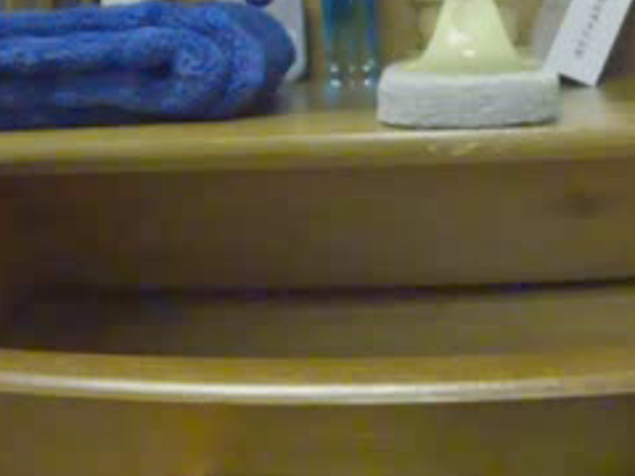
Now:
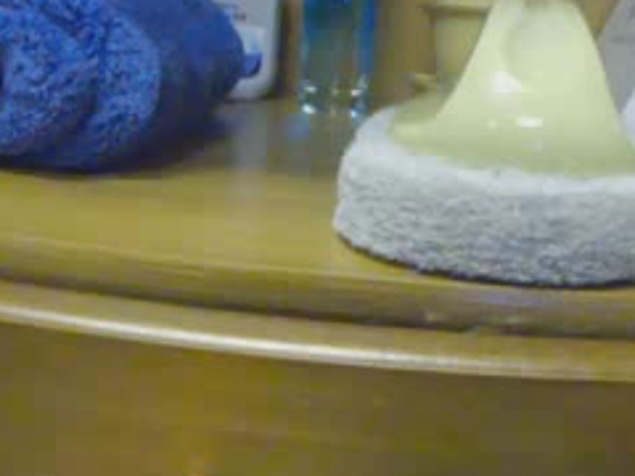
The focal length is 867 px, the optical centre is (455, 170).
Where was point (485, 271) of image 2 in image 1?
[453, 126]
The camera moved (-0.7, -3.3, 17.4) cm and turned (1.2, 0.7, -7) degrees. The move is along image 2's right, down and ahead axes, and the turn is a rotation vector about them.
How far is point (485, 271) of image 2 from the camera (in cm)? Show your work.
In image 1: (453, 126)
Lens distortion: too large to triangulate
Depth by eye ≈ 15.6 cm
